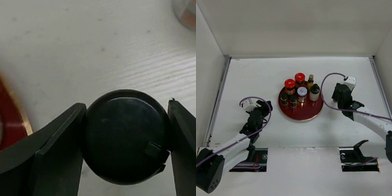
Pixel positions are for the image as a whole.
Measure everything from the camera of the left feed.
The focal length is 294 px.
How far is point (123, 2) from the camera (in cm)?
28.2
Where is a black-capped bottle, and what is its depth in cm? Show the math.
Location: (124, 139)
Edge pixels: (127, 89), (127, 184)
Size in the image = 184 - 89 = 95 px
Actual size ~ 4.1 cm
Distance from the camera = focal length * actual size / size in the image = 294 * 4.1 / 95 = 12.7 cm
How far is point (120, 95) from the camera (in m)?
0.133
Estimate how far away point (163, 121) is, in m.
0.129
